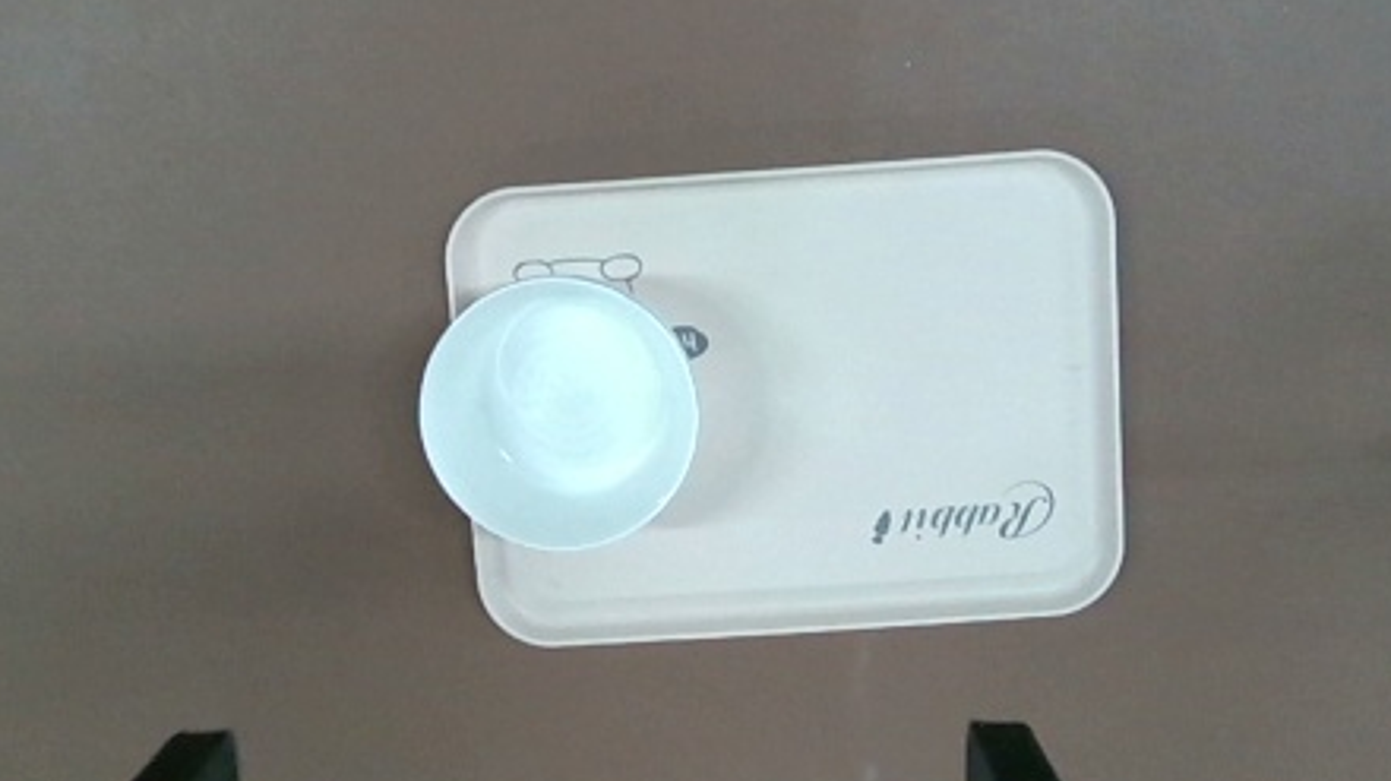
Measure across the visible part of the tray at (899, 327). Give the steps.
True span ≈ 21.9 cm
Edge pixels: (775, 173), (807, 630)
Apparent span = sqrt((807 - 775)^2 + (630 - 173)^2) = 458 px
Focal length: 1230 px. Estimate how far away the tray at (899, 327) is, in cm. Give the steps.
Distance = focal length * true span / apparent span = 1230 * 21.9 / 458 = 58.8 cm
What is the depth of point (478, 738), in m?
0.60
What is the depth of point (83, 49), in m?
0.56
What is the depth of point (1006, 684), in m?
0.59
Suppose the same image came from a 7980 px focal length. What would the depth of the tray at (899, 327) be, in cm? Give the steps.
Distance = focal length * true span / apparent span = 7980 * 21.9 / 458 = 381.6 cm
